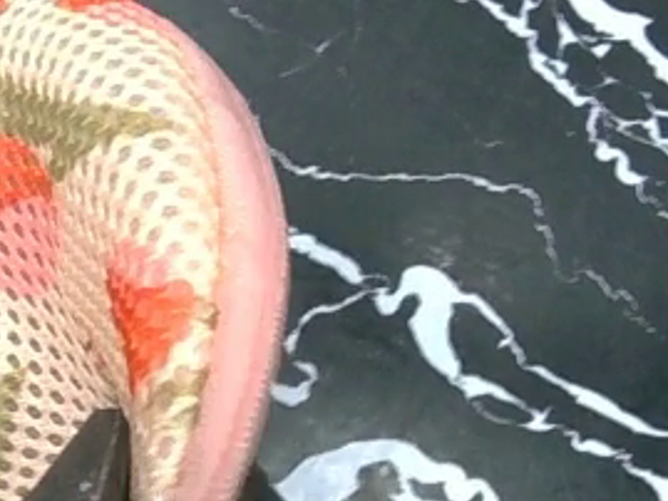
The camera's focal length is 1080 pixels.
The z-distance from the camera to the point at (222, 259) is 4.6 inches.
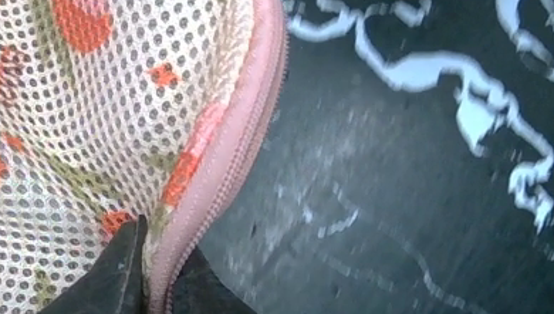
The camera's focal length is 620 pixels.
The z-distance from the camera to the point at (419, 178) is 9.0 inches.
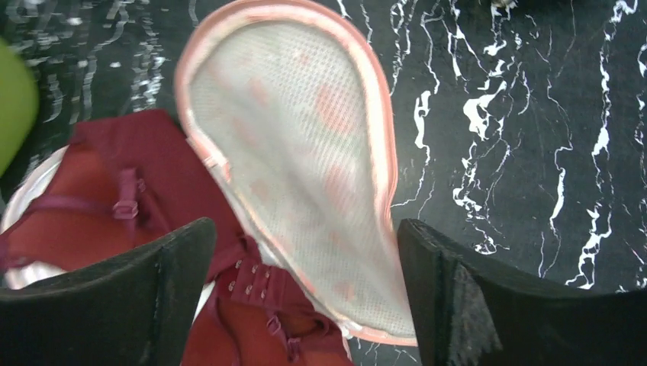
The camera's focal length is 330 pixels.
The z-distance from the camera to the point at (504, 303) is 2.6 inches.
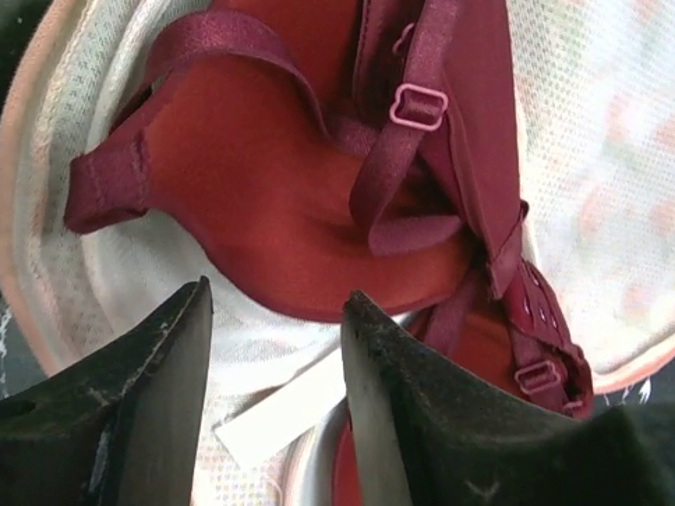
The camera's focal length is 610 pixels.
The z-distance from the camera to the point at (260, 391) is 8.1 inches.
